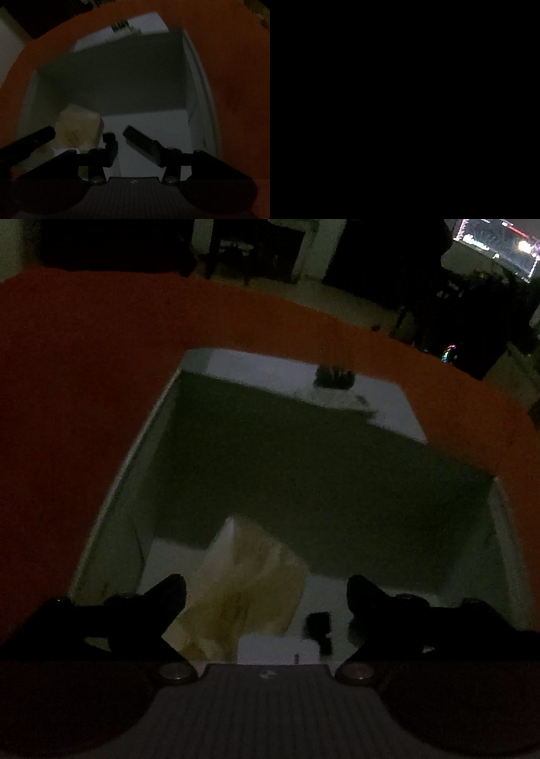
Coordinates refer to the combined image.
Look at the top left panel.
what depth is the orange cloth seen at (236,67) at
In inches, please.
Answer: roughly 10.5 in
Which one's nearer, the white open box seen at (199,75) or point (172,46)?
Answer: the white open box seen at (199,75)
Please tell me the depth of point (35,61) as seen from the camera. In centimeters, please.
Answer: roughly 59.8 cm
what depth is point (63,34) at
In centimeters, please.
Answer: roughly 59.0 cm
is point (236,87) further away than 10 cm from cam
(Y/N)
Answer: Y
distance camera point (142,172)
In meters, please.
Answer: roughly 0.252 m
